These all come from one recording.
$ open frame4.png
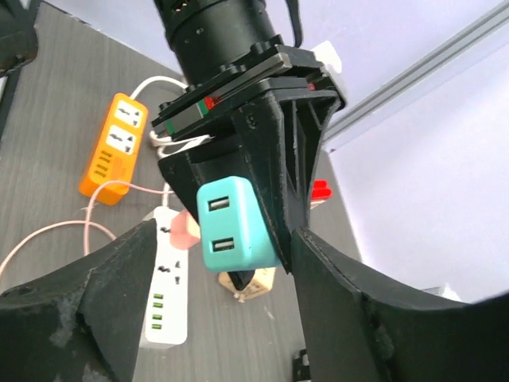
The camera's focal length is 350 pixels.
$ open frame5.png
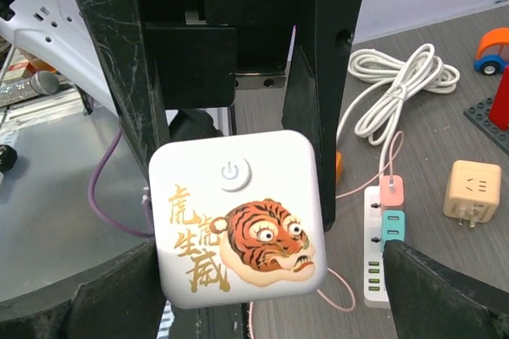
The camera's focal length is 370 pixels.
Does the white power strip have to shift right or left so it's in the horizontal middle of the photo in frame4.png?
right
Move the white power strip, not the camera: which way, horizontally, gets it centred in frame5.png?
left
